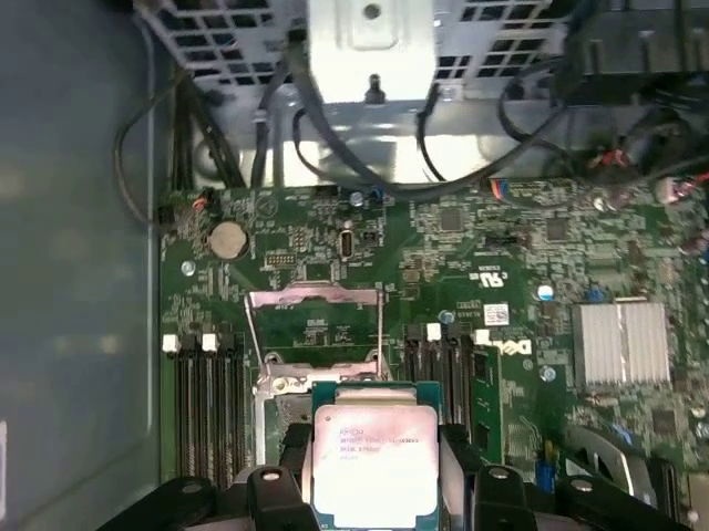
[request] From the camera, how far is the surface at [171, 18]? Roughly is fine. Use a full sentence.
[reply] Seen from the camera, the surface at [171, 18] lies at a depth of 19 centimeters.
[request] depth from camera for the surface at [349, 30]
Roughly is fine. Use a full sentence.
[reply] The range from the camera to the surface at [349, 30] is 17 centimeters.
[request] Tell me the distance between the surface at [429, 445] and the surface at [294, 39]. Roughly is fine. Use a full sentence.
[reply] The segment joining the surface at [429, 445] and the surface at [294, 39] has a length of 17 centimeters.
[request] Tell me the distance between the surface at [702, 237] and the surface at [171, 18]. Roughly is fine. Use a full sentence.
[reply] A straight line from the surface at [702, 237] to the surface at [171, 18] would be 29 centimeters long.
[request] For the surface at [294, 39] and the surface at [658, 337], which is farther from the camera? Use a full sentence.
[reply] Between the surface at [294, 39] and the surface at [658, 337], the greater distance from the camera belongs to the surface at [658, 337].
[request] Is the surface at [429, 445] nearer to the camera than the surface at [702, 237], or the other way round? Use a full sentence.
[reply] The surface at [702, 237] and the surface at [429, 445] differ in depth, and the closer of them is the surface at [429, 445].
